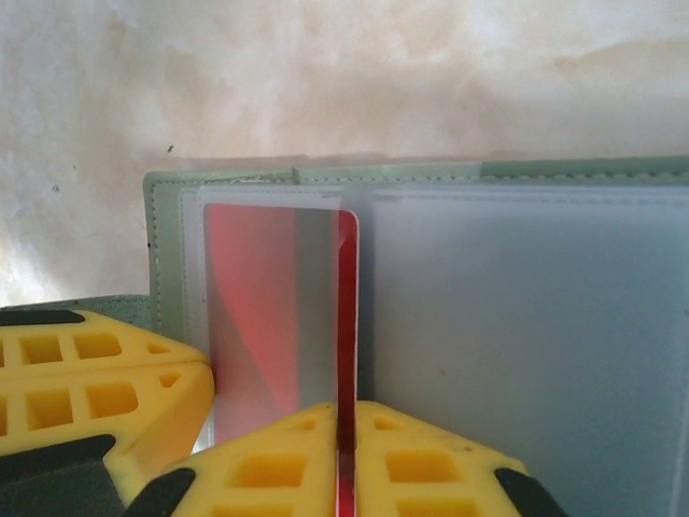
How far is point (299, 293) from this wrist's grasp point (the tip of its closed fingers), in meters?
0.03

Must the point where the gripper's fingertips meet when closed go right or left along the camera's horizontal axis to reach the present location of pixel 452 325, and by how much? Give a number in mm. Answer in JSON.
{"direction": "right", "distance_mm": 20}

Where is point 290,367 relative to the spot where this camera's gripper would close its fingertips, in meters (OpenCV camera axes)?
(-0.014, -0.009, 0.013)

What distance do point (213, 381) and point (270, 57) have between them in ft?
0.30

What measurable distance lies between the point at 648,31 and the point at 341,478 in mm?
100

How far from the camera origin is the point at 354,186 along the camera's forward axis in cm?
9.3

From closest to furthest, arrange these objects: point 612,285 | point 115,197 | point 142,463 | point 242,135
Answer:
point 612,285 → point 142,463 → point 242,135 → point 115,197

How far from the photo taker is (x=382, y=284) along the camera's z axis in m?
0.09

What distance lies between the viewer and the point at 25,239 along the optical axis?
19.5 centimetres

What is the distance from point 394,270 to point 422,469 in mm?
37

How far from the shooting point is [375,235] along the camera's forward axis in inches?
3.51

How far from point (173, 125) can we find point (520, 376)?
0.392 feet

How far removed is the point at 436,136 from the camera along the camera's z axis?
0.287 ft

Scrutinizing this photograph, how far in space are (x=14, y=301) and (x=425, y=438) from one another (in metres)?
0.23

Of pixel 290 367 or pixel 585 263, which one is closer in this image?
pixel 585 263

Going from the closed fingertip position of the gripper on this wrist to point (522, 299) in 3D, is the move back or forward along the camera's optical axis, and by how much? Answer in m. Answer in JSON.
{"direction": "back", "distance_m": 0.020}

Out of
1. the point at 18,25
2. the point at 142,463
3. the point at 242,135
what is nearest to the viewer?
the point at 142,463

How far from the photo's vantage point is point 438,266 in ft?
0.27

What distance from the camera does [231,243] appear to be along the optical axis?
0.375 ft

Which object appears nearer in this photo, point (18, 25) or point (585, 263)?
point (585, 263)

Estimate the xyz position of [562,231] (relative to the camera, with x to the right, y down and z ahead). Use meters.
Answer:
(0.036, -0.005, 0.070)

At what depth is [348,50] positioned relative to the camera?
0.10 metres

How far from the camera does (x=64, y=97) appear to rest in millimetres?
164

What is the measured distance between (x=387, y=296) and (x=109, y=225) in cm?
12.0

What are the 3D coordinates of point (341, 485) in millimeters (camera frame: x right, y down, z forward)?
(-1, 48, 91)

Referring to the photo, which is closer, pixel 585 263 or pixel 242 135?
pixel 585 263

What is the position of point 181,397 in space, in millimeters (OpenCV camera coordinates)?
(-40, 33, 104)
